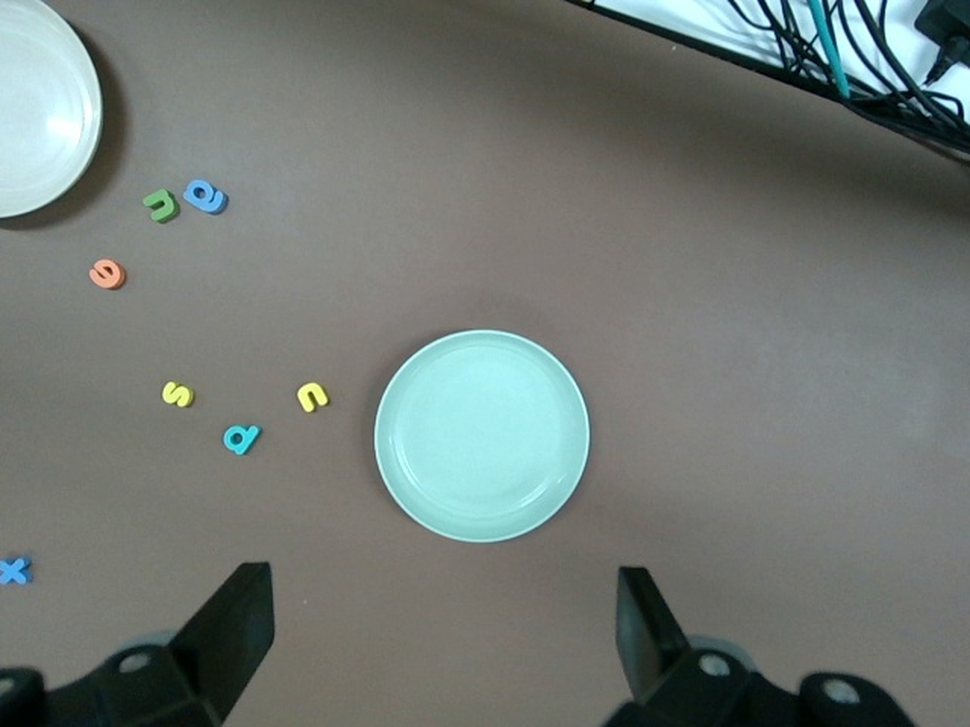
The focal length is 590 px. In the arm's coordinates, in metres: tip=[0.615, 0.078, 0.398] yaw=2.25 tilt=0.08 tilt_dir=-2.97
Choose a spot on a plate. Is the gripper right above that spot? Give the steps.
Plate: at (482, 420)
Spot straight below the gripper: (456, 411)
Error right in the picture ≈ 0.024 m
Error up in the picture ≈ -0.008 m
Picture right, in the arm's axes = (cos(yaw), sin(yaw)) = (cos(2.25), sin(2.25)) = (-0.628, 0.778)
Picture up, in the arm's axes = (-sin(yaw), cos(yaw)) = (-0.778, -0.628)
Move = error right × picture right + error up × picture up = 0.024 × (-0.628, 0.778) + (-0.008) × (-0.778, -0.628) = (-0.009, 0.024) m
New position = tip + move = (0.615, 0.078) + (-0.009, 0.024) = (0.606, 0.102) m
Distance to move = √((-0.009)² + 0.024²) = 0.026 m
Lined up (within 0.02 m)? 0.026 ≥ 0.02, so no
